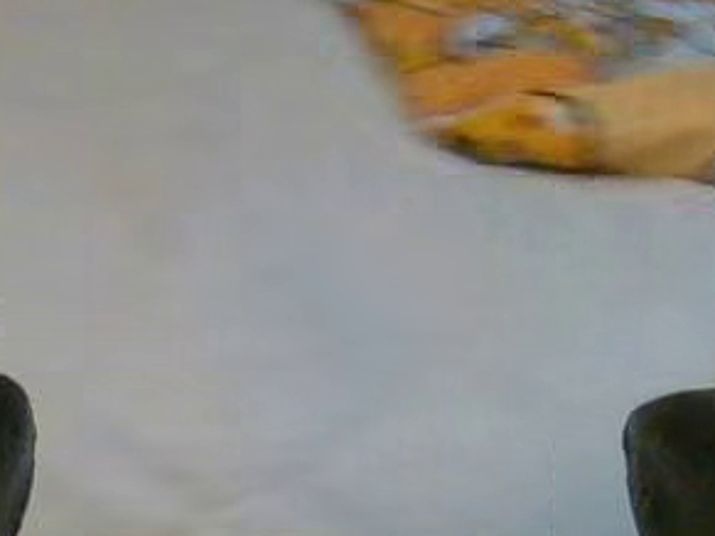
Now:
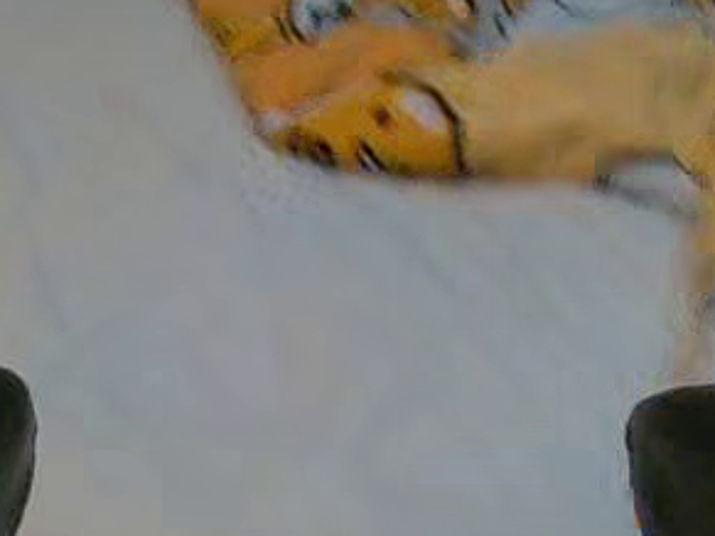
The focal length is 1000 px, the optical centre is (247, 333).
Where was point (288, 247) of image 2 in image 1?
[436, 215]
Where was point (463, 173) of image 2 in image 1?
[591, 167]
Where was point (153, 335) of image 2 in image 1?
[323, 269]
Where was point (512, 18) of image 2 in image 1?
[650, 52]
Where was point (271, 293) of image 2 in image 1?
[420, 246]
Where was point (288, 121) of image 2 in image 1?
[439, 123]
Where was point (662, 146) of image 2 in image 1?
out of view
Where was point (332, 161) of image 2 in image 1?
[476, 154]
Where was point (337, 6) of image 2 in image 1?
[493, 37]
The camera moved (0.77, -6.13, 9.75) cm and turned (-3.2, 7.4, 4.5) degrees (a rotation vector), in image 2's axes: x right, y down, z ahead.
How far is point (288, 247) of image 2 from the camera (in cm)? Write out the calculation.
Match in image 1: (436, 215)
Lens distortion: small
With the camera's turn undone = (436, 215) rotated by (3.2, -7.4, -4.5) degrees = (294, 151)
Disparity in y = 151 - 247 = -96 px
Pixels from centre = 151 - 333 = -182 px
Depth = (focal length * move down - pixels from centre * move ahead) / disparity = (1000 * (-6.13) - (-182) * 9.75) / (-96) = (-6130 - (-1774.5)) / (-96) = -4355.5 / (-96) = 45.4 cm
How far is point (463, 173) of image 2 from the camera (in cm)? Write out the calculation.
Match in image 1: (591, 167)
Lens distortion: small
With the camera's turn undone = (591, 167) rotated by (3.2, -7.4, -4.5) degrees = (439, 95)
Disparity in y = 95 - 173 = -78 px
Pixels from centre = 95 - 333 = -238 px
Depth = (focal length * move down - pixels from centre * move ahead) / disparity = (1000 * (-6.13) - (-238) * 9.75) / (-78) = (-6130 - (-2320.5)) / (-78) = -3809.5 / (-78) = 48.8 cm
